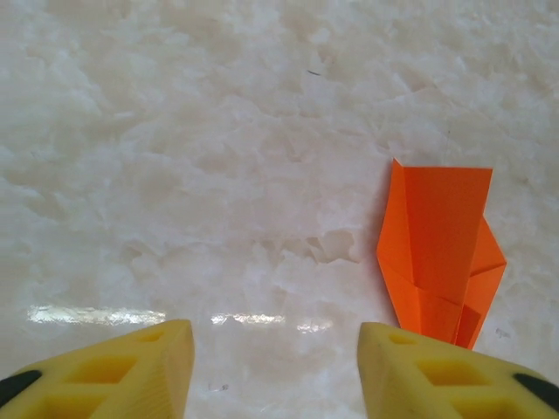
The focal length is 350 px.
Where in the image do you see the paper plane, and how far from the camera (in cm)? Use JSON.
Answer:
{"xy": [443, 253], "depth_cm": 26.2}

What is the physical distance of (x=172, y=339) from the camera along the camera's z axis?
0.254 feet

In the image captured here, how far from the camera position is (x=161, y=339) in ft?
0.256

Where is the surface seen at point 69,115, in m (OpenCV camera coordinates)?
(-0.152, -0.072, 0.253)

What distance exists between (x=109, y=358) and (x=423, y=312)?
254mm

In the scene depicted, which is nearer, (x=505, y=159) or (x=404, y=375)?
(x=404, y=375)

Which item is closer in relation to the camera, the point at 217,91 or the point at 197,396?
the point at 197,396

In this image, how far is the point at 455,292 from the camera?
253 mm

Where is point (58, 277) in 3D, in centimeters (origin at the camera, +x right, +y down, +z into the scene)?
(-14.1, 4.2, 22.3)

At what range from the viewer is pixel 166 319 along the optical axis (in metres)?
0.230

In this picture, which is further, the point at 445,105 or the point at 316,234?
the point at 445,105

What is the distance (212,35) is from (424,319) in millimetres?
296

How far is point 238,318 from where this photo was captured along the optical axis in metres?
0.241

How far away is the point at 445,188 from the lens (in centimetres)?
26.6

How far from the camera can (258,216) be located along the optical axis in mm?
264

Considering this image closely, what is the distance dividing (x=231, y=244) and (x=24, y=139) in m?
0.165

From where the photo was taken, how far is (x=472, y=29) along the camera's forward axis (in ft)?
1.256

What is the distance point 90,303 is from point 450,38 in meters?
0.425
